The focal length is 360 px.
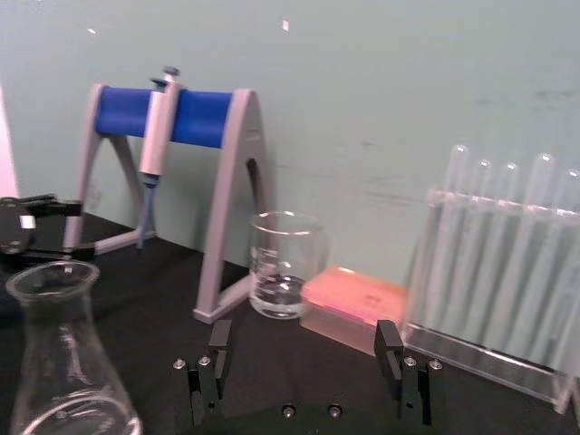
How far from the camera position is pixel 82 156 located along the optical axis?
0.542 meters

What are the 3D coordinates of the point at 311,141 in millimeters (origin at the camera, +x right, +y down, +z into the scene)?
(32, -102, 481)

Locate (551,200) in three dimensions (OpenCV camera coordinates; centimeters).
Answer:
(26.1, -1.7, 35.0)

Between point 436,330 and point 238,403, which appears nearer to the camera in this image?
point 238,403

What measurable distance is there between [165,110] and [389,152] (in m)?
0.281

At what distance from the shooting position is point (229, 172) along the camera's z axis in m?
0.411

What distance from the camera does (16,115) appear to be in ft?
2.833

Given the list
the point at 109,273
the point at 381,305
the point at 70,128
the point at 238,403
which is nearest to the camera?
the point at 238,403

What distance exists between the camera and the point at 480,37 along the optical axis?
0.356 m

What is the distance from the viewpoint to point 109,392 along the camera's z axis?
0.227m

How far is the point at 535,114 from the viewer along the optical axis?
0.347m

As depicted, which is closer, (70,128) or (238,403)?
(238,403)

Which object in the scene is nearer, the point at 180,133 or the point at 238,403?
the point at 238,403

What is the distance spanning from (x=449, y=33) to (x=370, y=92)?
0.099 metres

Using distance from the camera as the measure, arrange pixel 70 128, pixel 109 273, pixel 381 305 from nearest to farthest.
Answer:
pixel 381 305, pixel 109 273, pixel 70 128

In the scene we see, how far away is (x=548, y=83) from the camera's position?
0.337 metres

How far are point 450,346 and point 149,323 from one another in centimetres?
35.4

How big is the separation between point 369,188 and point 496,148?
0.479 feet

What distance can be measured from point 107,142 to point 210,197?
0.274 m

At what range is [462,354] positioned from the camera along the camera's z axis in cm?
40.0

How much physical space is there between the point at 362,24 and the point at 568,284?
0.355m

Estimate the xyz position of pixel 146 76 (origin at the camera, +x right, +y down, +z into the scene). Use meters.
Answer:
(-0.245, -0.245, 0.616)

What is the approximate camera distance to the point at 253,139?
1.416ft
